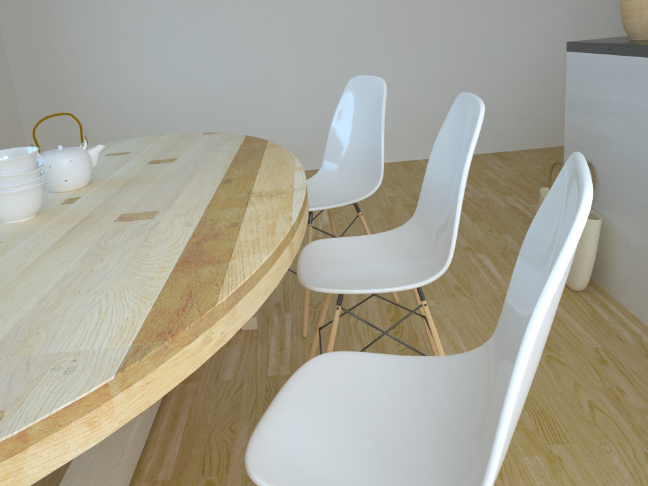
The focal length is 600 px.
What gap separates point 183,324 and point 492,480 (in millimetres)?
433

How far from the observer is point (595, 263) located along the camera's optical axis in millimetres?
2475

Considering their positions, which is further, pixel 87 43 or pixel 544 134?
pixel 544 134

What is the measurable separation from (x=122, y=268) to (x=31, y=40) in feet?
13.9

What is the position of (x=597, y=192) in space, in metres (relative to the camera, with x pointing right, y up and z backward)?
(1.08, 0.20, -2.39)

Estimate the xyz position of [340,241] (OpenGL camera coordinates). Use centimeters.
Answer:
(5, 0, -184)

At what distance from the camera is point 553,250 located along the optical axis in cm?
87

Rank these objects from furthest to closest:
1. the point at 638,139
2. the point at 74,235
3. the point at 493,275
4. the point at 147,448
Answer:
1. the point at 493,275
2. the point at 638,139
3. the point at 147,448
4. the point at 74,235

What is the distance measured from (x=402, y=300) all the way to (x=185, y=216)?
1.36m

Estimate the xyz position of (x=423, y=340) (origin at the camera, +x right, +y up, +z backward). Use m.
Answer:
(0.35, -0.35, -2.17)

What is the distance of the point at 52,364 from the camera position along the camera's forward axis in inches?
29.5

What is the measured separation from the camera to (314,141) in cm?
484

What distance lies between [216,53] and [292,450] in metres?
4.11

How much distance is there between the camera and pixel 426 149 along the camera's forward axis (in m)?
4.89

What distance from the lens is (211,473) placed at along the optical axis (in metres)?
1.62

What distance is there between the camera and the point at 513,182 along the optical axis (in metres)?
4.02

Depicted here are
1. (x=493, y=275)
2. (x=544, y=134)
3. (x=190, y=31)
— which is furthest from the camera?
(x=544, y=134)

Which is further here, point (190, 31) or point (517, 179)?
point (190, 31)

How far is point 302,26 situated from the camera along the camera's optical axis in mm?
4529

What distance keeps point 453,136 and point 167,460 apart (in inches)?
46.7

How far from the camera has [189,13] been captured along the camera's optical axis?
447 cm

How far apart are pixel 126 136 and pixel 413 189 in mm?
2355

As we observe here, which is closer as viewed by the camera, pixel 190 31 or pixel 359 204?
pixel 359 204
